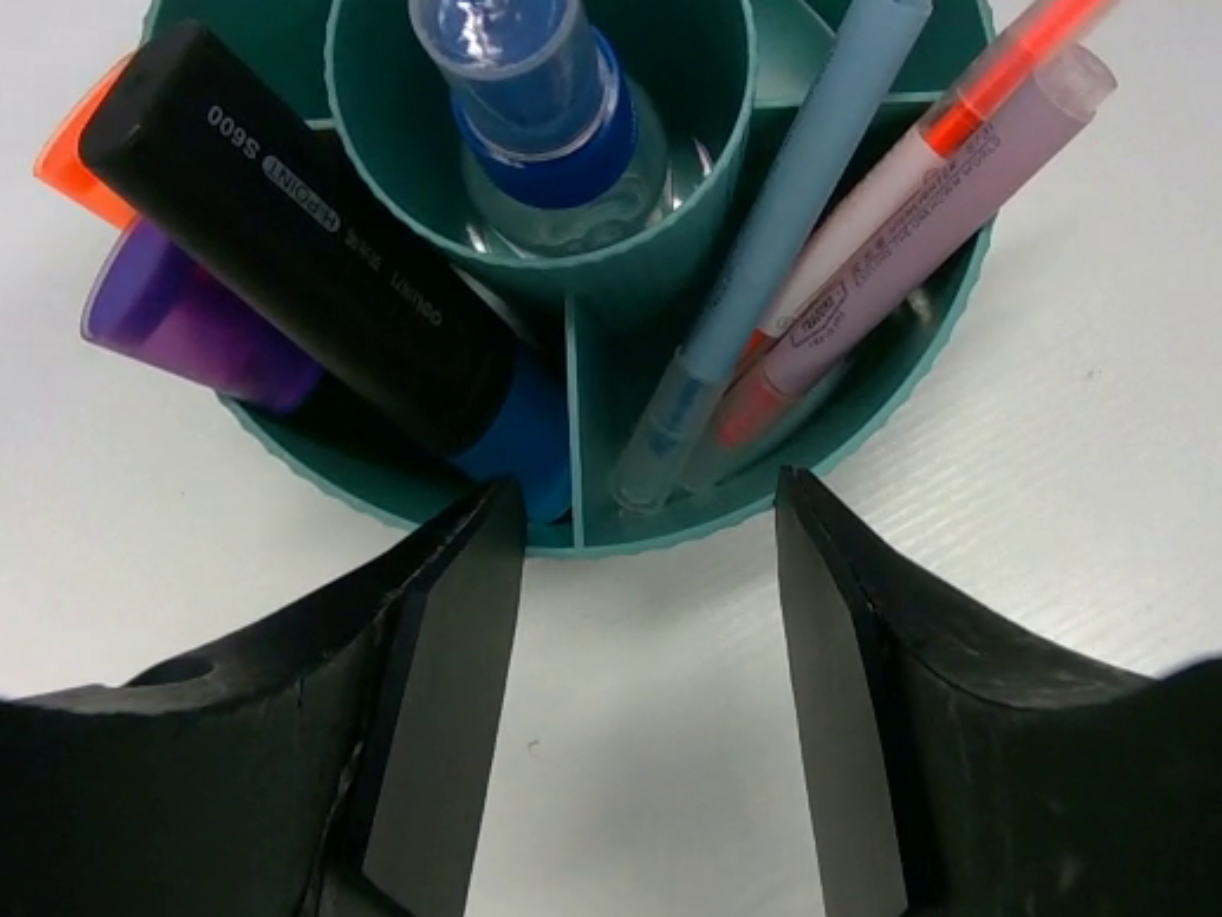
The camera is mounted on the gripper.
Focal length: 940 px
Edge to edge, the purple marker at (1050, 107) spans 11 millimeters.
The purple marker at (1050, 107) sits 135 millimeters from the camera.
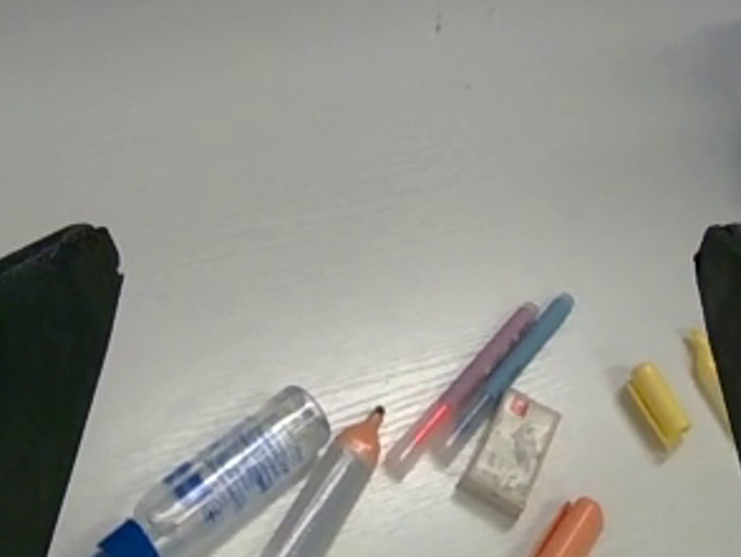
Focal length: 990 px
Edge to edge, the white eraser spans 30 millimeters.
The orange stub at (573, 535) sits 445 millimeters from the camera.
